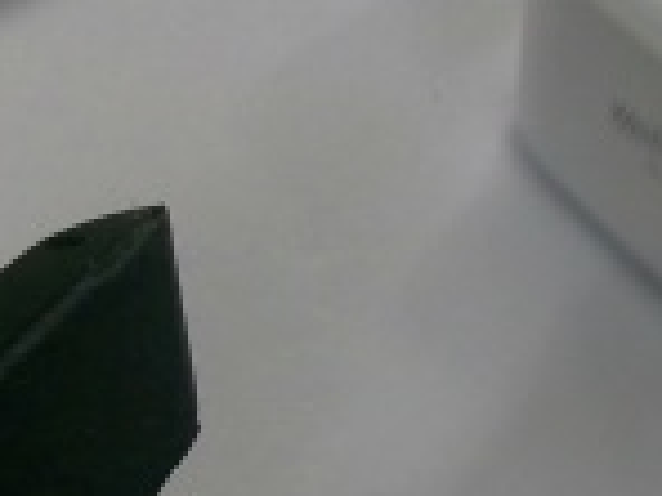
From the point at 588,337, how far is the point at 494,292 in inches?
0.77

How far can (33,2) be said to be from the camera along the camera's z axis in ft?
0.75

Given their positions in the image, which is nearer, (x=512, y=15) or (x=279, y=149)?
(x=279, y=149)

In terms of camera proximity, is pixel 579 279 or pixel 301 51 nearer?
pixel 579 279

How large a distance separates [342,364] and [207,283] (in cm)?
3.0

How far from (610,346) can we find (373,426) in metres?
0.05

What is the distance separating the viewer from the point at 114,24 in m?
0.23

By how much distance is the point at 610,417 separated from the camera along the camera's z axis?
6.50 inches

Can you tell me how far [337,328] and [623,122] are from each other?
6.3 cm

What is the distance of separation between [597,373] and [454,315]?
0.03m

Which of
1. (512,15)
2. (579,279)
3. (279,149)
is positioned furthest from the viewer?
(512,15)

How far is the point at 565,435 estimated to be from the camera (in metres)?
0.16

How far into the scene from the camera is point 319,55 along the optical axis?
0.22m

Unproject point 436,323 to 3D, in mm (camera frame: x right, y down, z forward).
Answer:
(20, 14, 178)

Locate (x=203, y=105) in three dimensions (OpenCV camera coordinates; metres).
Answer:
(-0.025, -0.029, 0.211)

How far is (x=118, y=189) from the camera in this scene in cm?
19.9

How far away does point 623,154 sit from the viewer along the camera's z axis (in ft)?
0.55

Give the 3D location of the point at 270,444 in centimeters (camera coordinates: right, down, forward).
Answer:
(-0.9, 3.3, 16.6)

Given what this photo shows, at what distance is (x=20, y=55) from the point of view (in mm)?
220

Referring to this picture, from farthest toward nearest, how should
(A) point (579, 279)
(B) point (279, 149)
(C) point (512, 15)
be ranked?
(C) point (512, 15), (B) point (279, 149), (A) point (579, 279)

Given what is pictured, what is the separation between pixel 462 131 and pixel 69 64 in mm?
84

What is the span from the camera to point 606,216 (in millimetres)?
184
